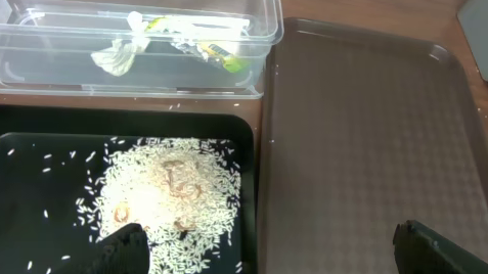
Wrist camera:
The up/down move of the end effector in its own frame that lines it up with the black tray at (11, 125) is 7.7 cm down.
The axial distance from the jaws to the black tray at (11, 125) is 22.7 cm.
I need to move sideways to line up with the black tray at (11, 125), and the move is 26.2 cm left.
